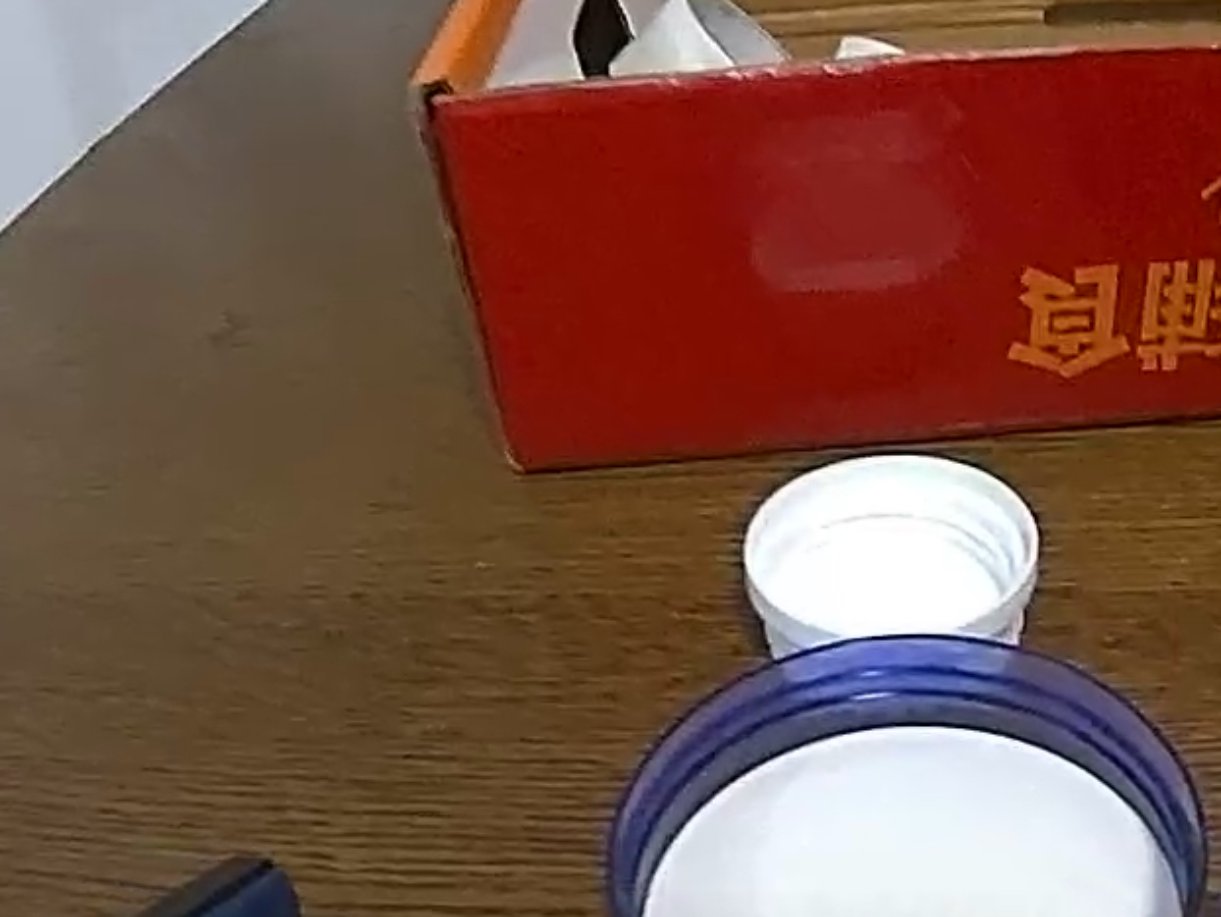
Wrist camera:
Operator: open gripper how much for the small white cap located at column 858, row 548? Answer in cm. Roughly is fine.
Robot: 4 cm
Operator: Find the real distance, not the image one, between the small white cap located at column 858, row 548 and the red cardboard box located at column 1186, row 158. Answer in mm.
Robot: 80 mm
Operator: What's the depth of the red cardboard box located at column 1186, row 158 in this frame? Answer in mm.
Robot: 215 mm
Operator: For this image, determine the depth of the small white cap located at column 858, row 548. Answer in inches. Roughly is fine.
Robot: 8 in
